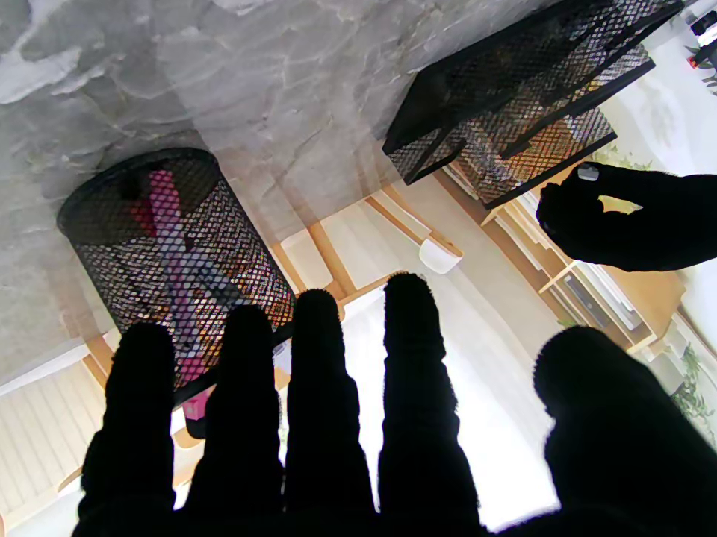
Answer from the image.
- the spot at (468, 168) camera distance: 35 cm.
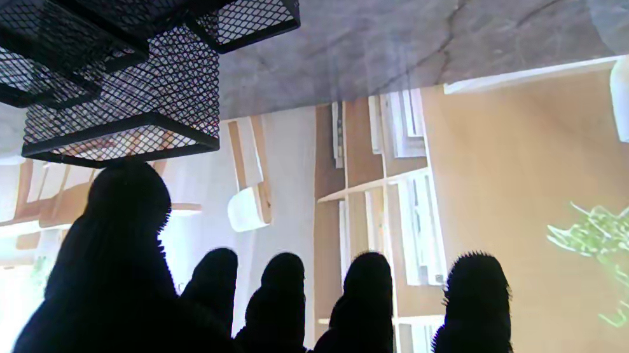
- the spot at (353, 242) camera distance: 33 cm.
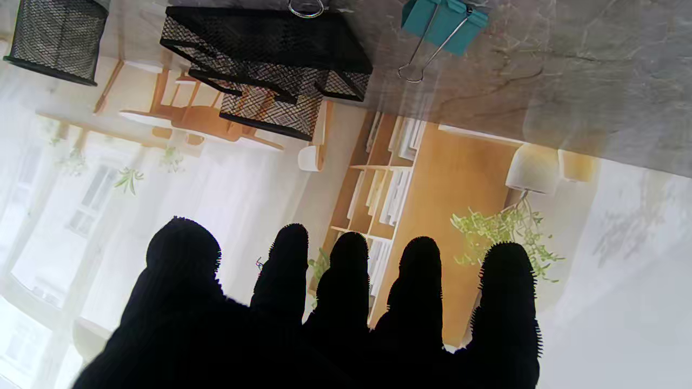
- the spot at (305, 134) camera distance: 33 cm.
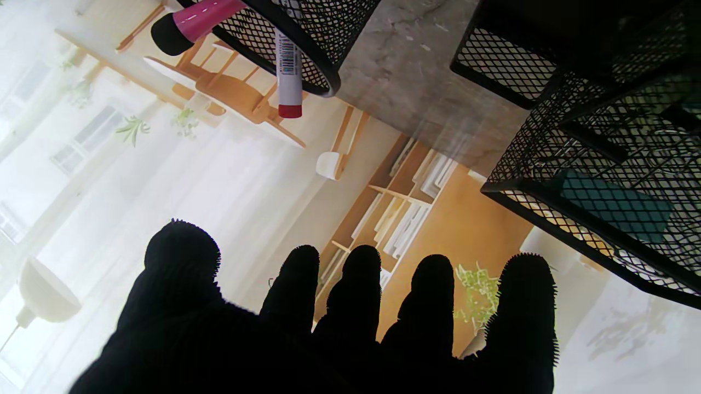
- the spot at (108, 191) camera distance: 53 cm.
